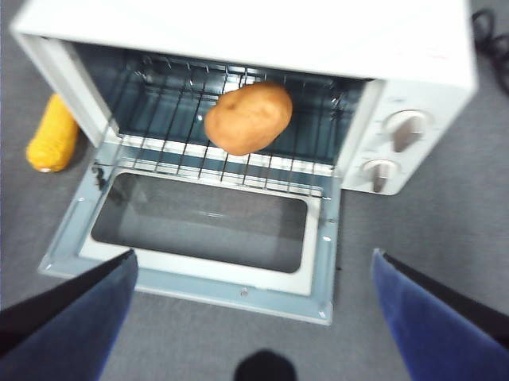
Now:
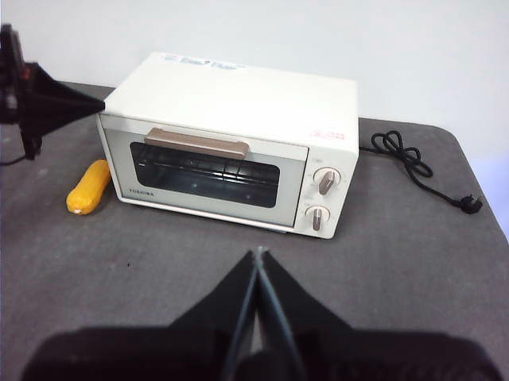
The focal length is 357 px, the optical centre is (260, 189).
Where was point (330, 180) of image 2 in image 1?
[414, 133]
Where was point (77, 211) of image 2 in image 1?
[45, 170]
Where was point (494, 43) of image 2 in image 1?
out of view
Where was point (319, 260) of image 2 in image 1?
[375, 222]
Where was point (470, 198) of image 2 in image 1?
out of view
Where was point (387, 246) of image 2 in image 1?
[467, 195]
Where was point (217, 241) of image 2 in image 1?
[238, 201]
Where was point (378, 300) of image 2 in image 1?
[456, 276]
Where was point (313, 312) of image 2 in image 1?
on the gripper
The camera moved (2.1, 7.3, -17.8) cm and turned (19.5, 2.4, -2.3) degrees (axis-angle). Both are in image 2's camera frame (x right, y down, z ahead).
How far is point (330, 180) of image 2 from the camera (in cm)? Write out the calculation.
Same point in image 1: (414, 133)
Lens distortion: small
With the camera's turn undone = (414, 133) rotated by (-19.5, -2.4, 2.3) degrees = (397, 262)
Shift in y = 262 - 180 = 82 px
Pixels from centre = 262 - 189 = 73 px
Depth = (focal length * move down - pixels from centre * move ahead) / shift = (357 * 7.3 - 73 * (-17.8)) / 82 = (2606.1 - (-1299.4)) / 82 = 3905.5 / 82 = 47.6 cm
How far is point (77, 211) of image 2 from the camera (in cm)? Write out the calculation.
Same point in image 1: (45, 170)
Lens distortion: small
With the camera's turn undone = (45, 170) rotated by (-19.5, -2.4, 2.3) degrees = (14, 286)
Shift in y = 286 - 211 = 75 px
Pixels from centre = 286 - 189 = 97 px
Depth = (focal length * move down - pixels from centre * move ahead) / shift = (357 * 7.3 - 97 * (-17.8)) / 75 = (2606.1 - (-1726.6)) / 75 = 4332.7 / 75 = 57.8 cm
